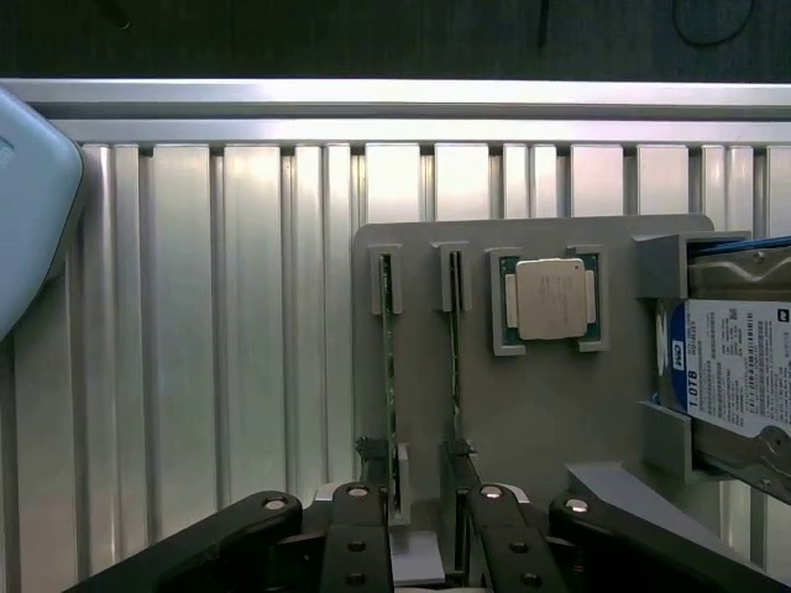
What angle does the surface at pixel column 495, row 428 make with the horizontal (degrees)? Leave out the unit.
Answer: 1
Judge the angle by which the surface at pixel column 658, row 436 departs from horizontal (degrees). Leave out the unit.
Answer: 89
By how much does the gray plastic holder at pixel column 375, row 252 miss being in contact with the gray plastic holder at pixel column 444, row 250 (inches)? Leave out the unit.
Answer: 0.7
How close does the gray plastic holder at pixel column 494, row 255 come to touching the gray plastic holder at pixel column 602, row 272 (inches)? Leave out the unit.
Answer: 1.1
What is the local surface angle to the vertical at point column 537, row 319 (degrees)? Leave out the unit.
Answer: 89
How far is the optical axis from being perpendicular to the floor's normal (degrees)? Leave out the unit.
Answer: 87
